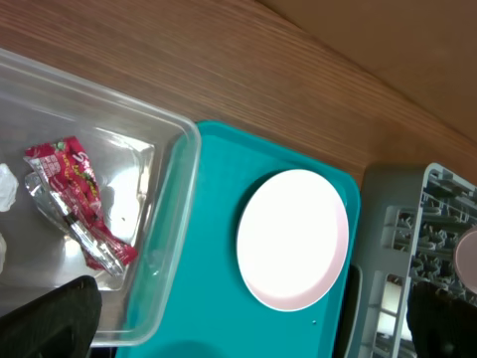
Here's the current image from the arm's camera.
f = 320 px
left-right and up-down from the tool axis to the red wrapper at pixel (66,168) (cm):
left by 17.1 / down by 4.7
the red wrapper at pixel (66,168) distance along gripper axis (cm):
19.4
